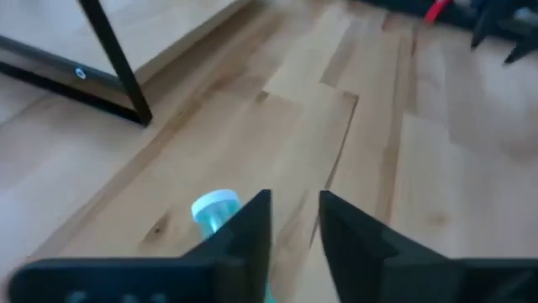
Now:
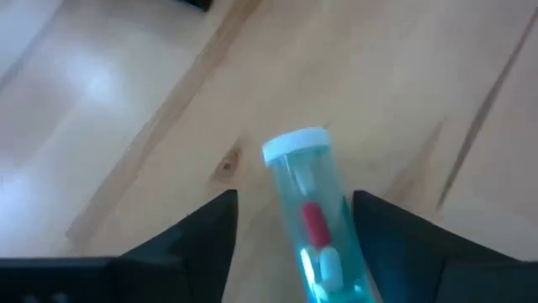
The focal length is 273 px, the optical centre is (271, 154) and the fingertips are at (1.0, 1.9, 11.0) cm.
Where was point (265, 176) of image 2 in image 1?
[189, 232]
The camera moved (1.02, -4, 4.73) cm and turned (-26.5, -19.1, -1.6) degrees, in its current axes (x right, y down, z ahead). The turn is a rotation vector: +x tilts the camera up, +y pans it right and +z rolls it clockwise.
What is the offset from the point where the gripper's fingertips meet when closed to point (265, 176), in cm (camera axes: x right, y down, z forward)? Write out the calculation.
Match in image 1: (189, 232)
Lens distortion: small
With the camera's turn undone = (189, 232) rotated by (26.5, 19.1, 1.6) degrees = (284, 101)
Parallax in y = 101 − 176 = -75 px
Pixels from centre = 101 − 154 = -53 px
Depth = (focal length × move down − pixels from centre × move ahead) / parallax = (273 × (-4) − (-53) × 4.73) / (-75) = (-1092 − (-250.69)) / (-75) = -841.31 / (-75) = 11.2 cm
Right of the camera = (x − centre x) × depth / focal length = (265 − 271) × 11.2 / 273 = -0.2 cm
Down from the camera = (y − centre y) × depth / focal length = (176 − 154) × 11.2 / 273 = 0.9 cm
Offset = (right, down, depth) − fingertips = (-0.2, 0.9, 11.2) − (1.0, 1.9, 11.0) = (-1.2, -1.0, 0.2) cm
Between the fingers? maybe
